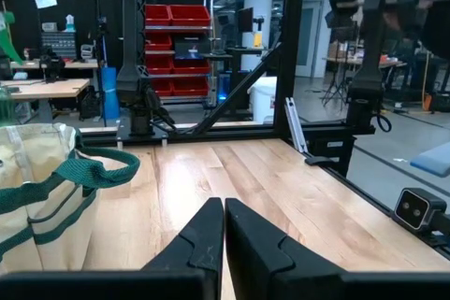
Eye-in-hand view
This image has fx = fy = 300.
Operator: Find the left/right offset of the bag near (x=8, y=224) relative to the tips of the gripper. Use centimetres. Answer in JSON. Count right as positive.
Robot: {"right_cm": -13.8}
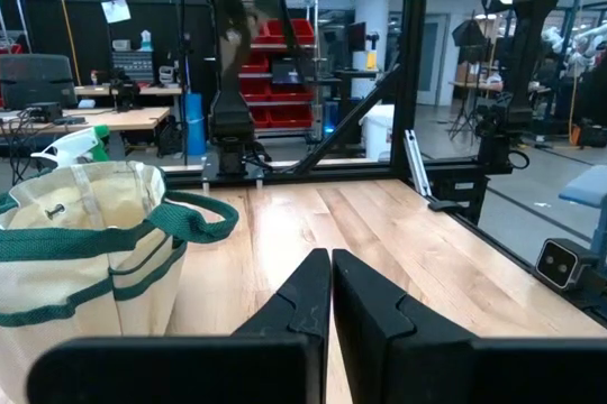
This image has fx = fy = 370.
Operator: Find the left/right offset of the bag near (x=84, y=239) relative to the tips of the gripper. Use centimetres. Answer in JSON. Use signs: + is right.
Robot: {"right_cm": -13.9}
